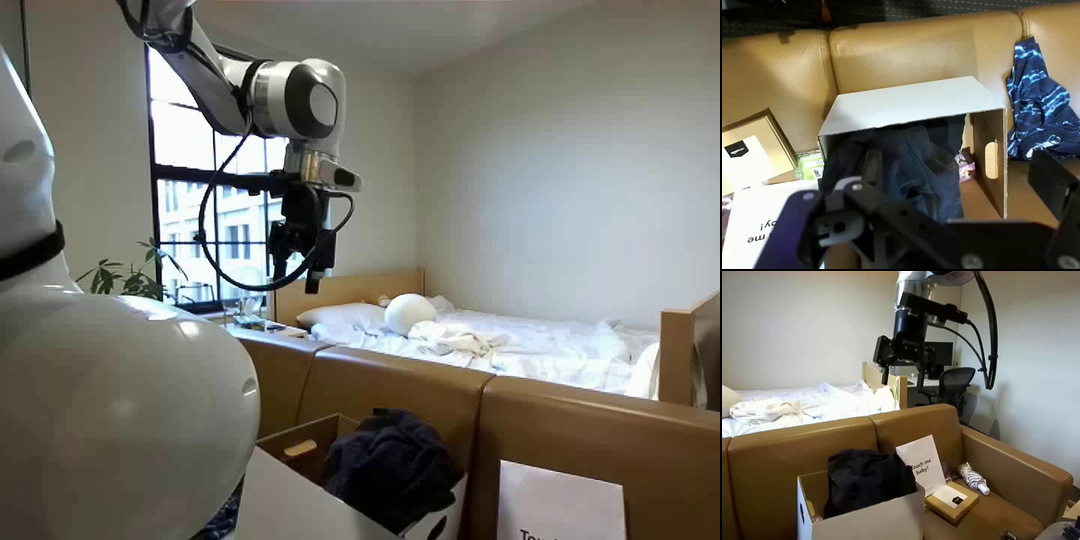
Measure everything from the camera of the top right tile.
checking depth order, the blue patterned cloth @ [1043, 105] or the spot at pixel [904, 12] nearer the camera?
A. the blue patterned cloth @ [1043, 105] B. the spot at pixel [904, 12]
A
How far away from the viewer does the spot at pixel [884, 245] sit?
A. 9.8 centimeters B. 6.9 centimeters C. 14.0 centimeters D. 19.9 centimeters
A
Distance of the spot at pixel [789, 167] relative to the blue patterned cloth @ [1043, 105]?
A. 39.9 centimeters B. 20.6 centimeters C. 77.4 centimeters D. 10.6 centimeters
C
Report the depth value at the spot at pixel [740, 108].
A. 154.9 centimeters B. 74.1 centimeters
B
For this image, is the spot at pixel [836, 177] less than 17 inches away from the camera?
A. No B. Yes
A
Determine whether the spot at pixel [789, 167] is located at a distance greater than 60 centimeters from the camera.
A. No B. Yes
B
